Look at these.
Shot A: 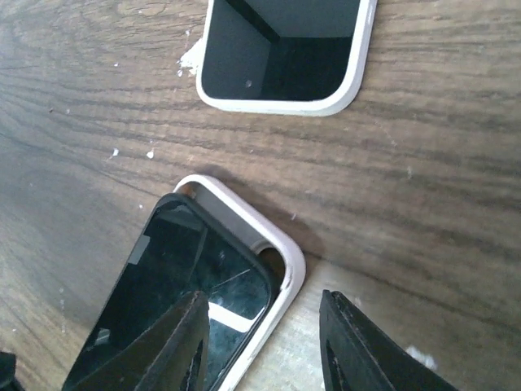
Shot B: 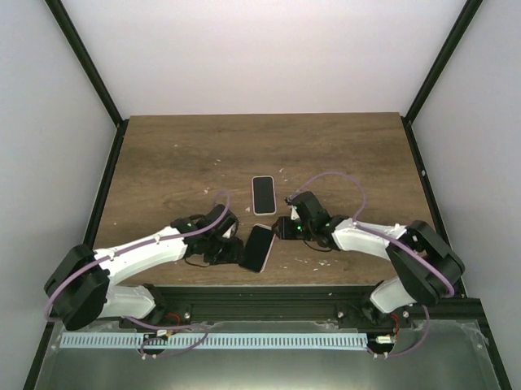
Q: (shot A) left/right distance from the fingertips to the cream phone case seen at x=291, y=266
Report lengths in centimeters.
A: 1.0 centimetres right
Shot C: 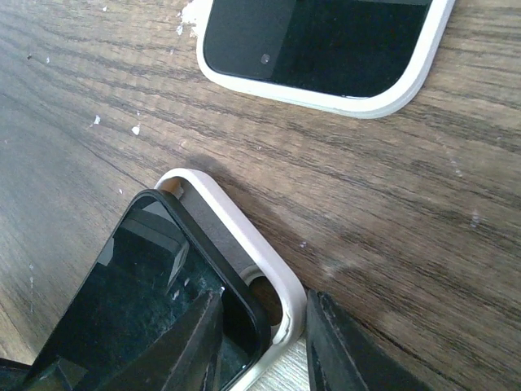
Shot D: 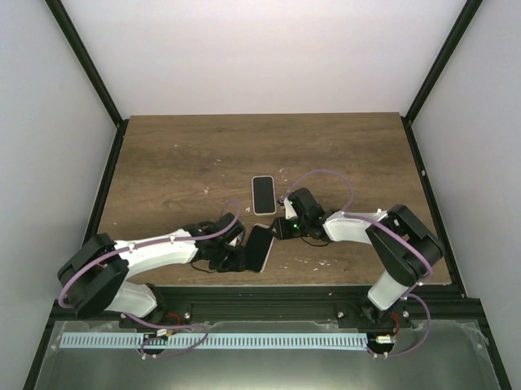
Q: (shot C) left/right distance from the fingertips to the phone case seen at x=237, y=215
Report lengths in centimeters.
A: 0.9 centimetres left
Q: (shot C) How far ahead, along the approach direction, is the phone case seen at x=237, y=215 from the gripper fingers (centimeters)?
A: 2.1 centimetres
